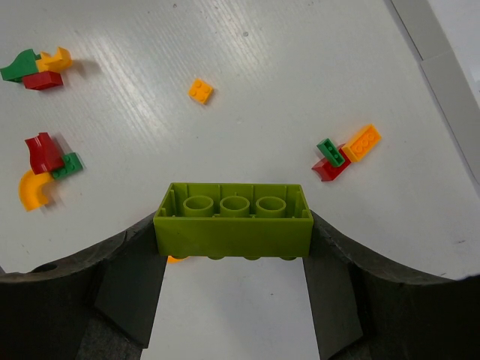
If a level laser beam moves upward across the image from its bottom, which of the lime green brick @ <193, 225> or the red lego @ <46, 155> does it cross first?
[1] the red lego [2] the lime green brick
[2]
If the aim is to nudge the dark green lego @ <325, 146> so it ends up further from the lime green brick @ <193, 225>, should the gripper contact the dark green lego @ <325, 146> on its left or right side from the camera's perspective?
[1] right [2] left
[2]
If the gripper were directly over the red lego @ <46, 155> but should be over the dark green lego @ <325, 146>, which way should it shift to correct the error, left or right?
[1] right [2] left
[1]
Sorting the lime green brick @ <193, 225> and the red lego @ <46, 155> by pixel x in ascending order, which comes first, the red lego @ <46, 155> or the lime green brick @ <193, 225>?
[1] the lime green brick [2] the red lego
[2]
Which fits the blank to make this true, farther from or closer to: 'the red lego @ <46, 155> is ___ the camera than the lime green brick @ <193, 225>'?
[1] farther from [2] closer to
[1]
